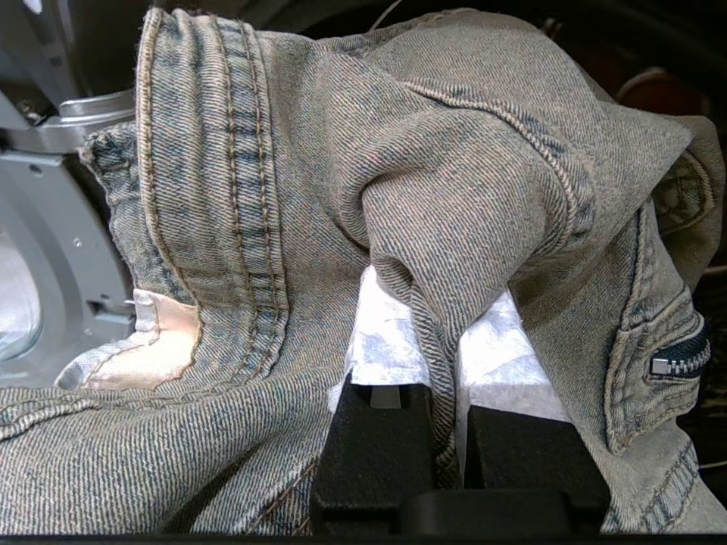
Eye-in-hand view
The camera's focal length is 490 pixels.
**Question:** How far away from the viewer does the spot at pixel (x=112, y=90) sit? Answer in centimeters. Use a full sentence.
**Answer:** Seen from the camera, the spot at pixel (x=112, y=90) lies at a depth of 30.2 cm.

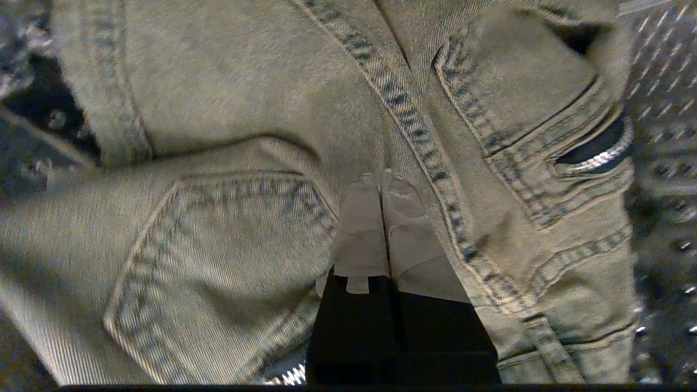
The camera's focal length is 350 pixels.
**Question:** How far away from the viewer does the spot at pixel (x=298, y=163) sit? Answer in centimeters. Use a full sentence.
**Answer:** Seen from the camera, the spot at pixel (x=298, y=163) lies at a depth of 15.0 cm.

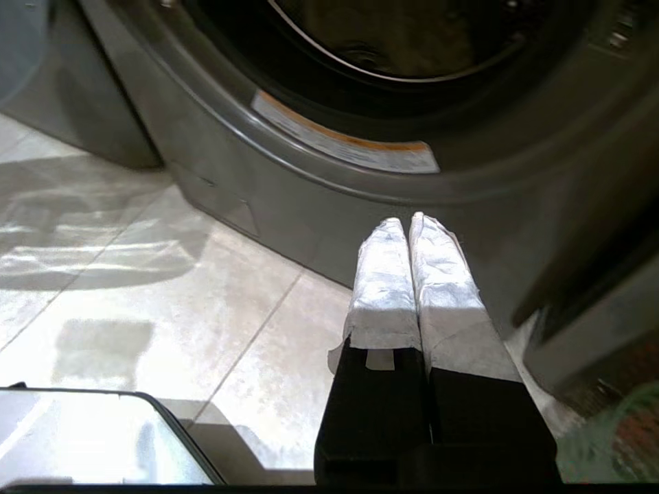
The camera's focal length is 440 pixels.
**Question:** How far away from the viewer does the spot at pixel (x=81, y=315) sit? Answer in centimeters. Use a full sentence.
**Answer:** Seen from the camera, the spot at pixel (x=81, y=315) lies at a depth of 79.6 cm.

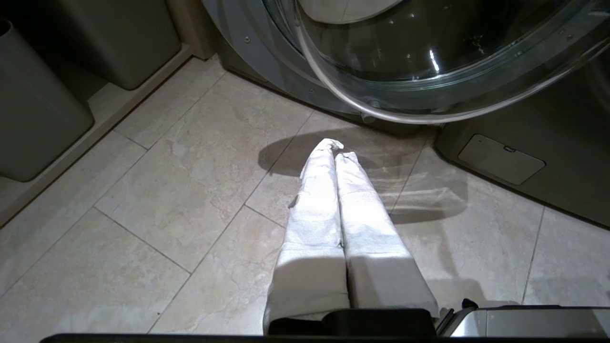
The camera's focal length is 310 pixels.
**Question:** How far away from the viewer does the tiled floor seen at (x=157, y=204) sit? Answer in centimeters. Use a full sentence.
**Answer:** Seen from the camera, the tiled floor seen at (x=157, y=204) lies at a depth of 81.7 cm.

